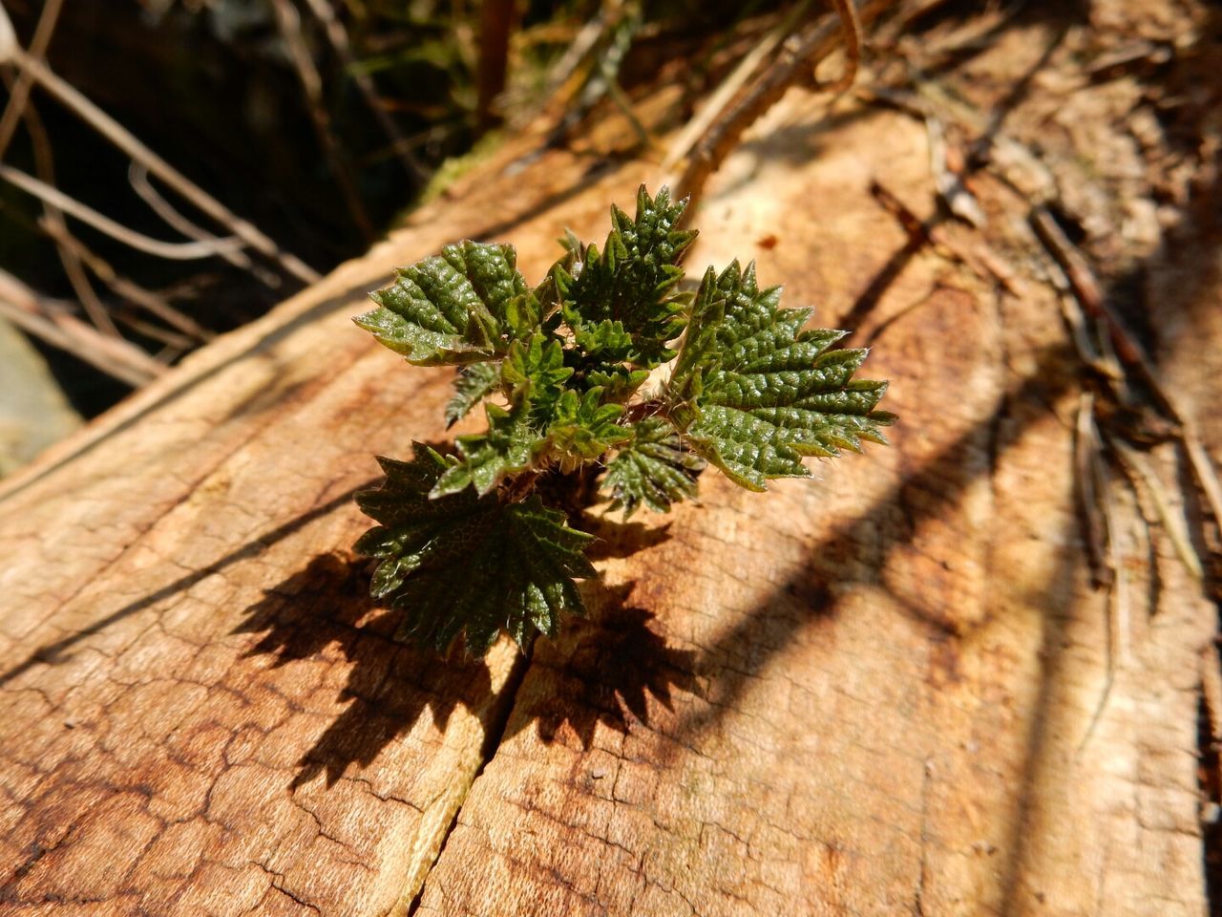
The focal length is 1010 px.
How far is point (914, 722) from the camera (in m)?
0.123
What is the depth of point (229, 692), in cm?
11.8
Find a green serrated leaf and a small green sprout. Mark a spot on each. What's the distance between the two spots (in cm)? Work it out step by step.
Green serrated leaf: pixel (468, 559), depth: about 11.8 cm
Small green sprout: pixel (585, 413), depth: about 11.6 cm
Gap across the image: about 2.2 cm
Depth gap = 11.8 - 11.6 = 0.2 cm
Distance = sqrt(gap across the image^2 + depth gap^2) = sqrt(2.2^2 + 0.2^2) = 2.2 cm
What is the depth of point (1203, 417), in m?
0.153
